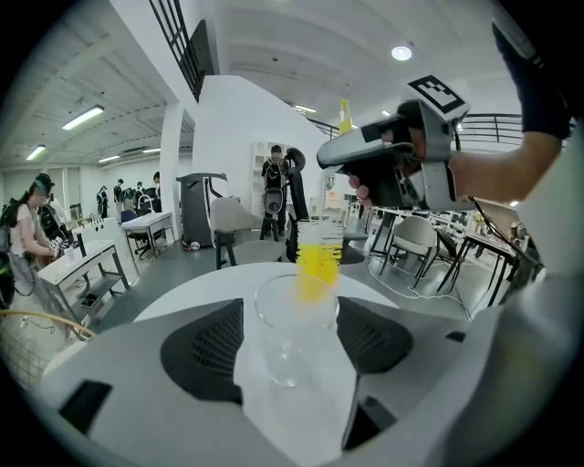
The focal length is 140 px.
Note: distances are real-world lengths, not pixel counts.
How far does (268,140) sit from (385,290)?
341.4 cm

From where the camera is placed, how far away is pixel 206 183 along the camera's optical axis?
1.636 meters

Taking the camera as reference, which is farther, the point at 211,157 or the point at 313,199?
the point at 313,199

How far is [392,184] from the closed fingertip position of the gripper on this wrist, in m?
0.180

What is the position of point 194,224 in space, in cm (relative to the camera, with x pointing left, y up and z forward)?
(132.6, 10.8, 167.8)

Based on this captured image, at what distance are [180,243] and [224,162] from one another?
6.170 ft

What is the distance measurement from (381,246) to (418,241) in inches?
57.83

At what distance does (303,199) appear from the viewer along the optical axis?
0.847 meters

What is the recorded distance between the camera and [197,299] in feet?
0.813

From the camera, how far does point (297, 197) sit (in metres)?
0.838

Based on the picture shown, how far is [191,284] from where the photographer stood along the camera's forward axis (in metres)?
0.280

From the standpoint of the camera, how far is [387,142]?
4.37 inches

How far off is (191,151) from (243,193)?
360.4 centimetres

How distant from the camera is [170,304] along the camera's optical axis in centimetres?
21.4

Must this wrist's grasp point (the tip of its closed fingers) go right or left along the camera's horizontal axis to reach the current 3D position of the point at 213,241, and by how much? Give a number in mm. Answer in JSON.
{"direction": "left", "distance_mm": 484}

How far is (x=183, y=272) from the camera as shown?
1.253m

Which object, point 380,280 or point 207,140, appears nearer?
point 380,280

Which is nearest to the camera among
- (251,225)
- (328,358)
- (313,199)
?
(328,358)

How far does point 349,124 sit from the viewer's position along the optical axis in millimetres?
150

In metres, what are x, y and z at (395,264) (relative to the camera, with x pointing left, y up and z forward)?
(-1.622, -0.487, 1.790)

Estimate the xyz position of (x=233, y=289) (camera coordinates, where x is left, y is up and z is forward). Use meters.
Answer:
(0.133, -0.133, 0.292)

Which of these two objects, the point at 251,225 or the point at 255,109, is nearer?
the point at 251,225

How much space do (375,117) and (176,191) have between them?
8984 mm

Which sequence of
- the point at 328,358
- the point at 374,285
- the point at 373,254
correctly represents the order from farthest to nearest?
the point at 373,254, the point at 374,285, the point at 328,358

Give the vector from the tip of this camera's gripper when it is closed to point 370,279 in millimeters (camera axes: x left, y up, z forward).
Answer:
(-936, -506, 1340)

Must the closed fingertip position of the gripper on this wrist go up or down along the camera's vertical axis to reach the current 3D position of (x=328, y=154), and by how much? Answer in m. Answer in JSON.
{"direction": "up", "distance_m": 0.146}

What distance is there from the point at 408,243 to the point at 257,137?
3.341m
